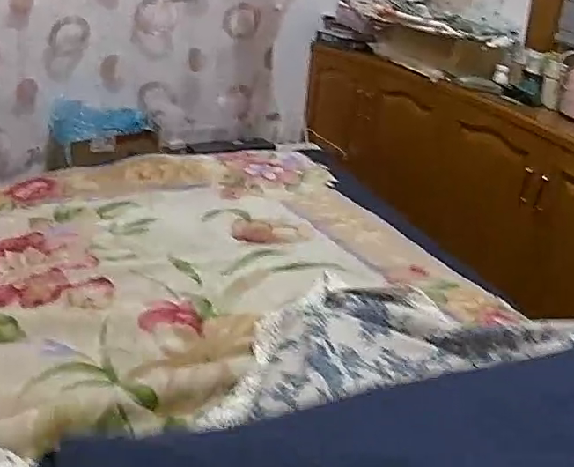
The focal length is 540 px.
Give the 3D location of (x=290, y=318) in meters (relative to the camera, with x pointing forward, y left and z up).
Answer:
(0.685, -0.004, -0.108)

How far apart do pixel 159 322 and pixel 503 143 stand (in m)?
1.144

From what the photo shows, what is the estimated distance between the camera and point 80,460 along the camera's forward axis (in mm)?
197

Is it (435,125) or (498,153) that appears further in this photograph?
(435,125)

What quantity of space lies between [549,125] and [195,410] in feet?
4.120

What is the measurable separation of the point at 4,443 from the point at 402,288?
2.186ft

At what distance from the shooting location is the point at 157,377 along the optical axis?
64.0cm

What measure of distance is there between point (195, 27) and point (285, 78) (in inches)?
17.96

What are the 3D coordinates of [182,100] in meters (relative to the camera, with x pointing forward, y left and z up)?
(1.935, 0.366, 0.502)

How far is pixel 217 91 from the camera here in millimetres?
1978

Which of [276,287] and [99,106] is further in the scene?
[99,106]

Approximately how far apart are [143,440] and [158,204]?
3.109ft

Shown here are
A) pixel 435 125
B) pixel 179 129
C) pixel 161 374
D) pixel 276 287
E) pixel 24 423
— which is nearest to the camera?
pixel 24 423

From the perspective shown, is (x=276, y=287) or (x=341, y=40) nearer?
(x=276, y=287)

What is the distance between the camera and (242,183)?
4.155 ft

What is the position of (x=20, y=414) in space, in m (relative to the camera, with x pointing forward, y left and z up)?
(0.548, 0.309, -0.198)

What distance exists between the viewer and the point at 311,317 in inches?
26.29

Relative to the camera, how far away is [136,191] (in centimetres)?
117.1

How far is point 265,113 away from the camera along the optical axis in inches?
81.70

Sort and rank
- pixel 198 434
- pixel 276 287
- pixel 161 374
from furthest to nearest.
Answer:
pixel 276 287 > pixel 161 374 > pixel 198 434

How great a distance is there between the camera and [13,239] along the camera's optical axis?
3.129ft

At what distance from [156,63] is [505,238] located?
4.223ft

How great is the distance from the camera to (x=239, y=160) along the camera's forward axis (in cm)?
137.1
